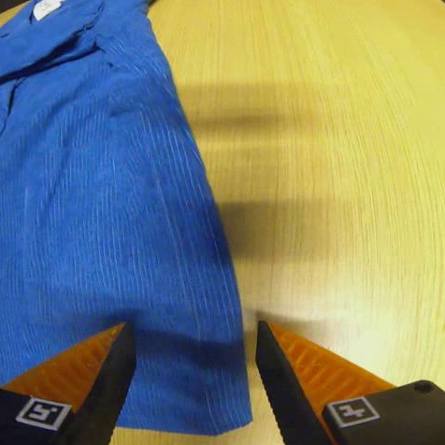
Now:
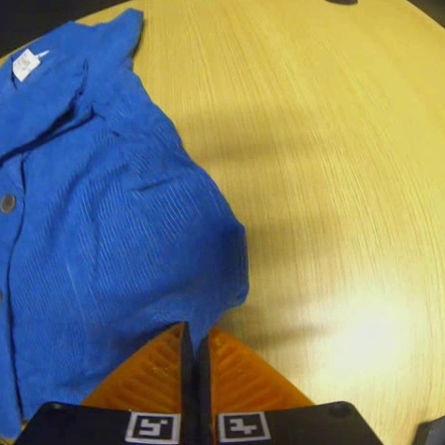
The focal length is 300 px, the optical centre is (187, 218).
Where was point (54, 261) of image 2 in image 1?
[14, 184]
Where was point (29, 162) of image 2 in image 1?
[21, 87]
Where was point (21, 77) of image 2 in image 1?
[38, 16]
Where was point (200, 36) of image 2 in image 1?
out of view
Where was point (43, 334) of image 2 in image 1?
out of view
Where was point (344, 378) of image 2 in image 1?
hidden
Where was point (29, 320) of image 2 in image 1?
out of view
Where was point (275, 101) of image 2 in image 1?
[284, 58]
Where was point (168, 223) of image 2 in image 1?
[138, 155]
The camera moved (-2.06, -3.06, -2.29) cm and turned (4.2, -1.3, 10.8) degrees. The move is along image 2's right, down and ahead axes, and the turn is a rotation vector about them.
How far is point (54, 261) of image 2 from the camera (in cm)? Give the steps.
Same point in image 1: (14, 184)
Lens distortion: too large to triangulate
Depth by eye ≈ 23.2 cm
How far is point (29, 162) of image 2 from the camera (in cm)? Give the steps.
Same point in image 1: (21, 87)
Lens distortion: too large to triangulate
Depth by eye ≈ 28.9 cm
